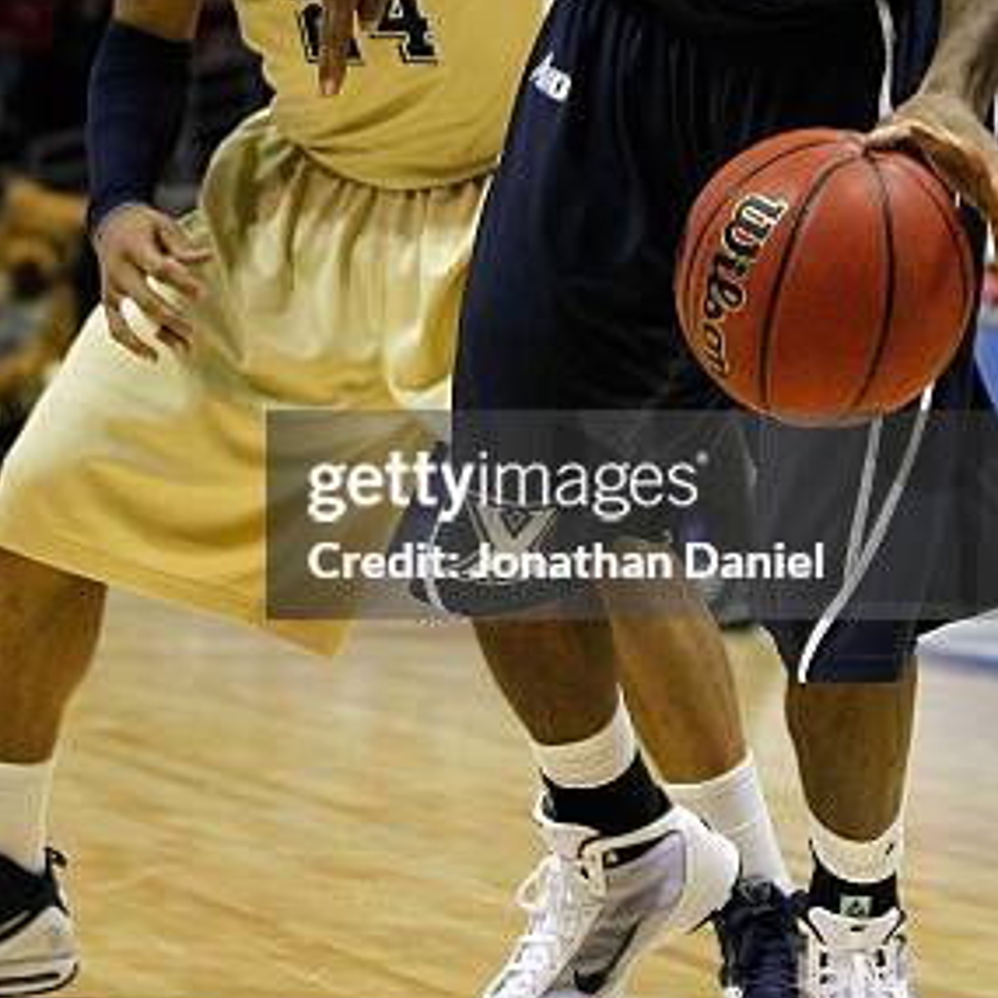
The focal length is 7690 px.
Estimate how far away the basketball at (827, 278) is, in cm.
643.7
